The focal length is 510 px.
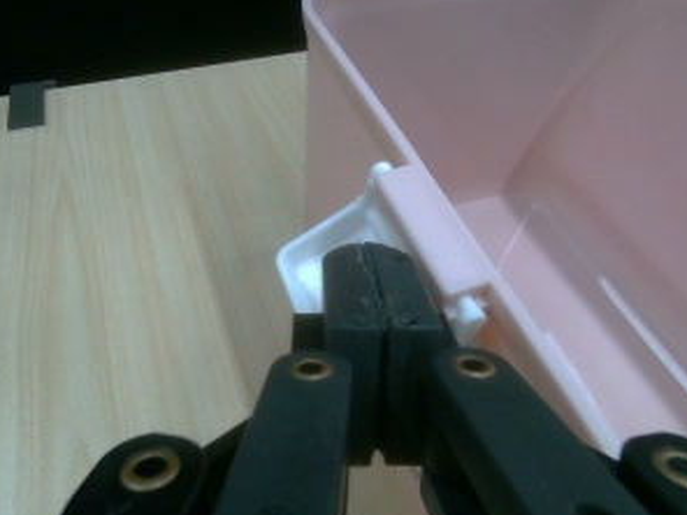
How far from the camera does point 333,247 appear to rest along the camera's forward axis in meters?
0.103

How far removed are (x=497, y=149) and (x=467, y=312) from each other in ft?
0.673

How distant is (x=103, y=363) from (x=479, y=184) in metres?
0.207

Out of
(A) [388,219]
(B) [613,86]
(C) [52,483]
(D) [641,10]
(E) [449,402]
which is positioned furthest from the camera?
(B) [613,86]

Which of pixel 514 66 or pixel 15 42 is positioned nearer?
pixel 514 66

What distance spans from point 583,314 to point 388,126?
189 millimetres

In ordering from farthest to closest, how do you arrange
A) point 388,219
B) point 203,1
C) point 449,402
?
point 203,1 > point 388,219 > point 449,402

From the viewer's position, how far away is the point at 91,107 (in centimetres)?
30.4

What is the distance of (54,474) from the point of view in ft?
0.581

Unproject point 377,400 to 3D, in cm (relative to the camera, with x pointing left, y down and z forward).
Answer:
(-0.5, 2.1, 7.6)

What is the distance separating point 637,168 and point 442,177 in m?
0.087

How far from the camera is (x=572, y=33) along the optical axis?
0.715 ft

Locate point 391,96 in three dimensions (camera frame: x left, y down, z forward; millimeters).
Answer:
(-19, -65, 203)

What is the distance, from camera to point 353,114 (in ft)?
0.378

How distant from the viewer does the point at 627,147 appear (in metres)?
0.237

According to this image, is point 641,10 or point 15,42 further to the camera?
point 15,42

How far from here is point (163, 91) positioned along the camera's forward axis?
12.61 inches

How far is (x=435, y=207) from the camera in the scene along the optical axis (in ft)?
0.306

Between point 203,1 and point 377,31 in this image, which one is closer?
point 377,31

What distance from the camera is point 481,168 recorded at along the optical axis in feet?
0.878

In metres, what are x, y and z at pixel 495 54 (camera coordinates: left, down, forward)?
(-0.063, -0.084, 0.211)

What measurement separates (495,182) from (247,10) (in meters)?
0.787

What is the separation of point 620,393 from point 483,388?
0.189 metres
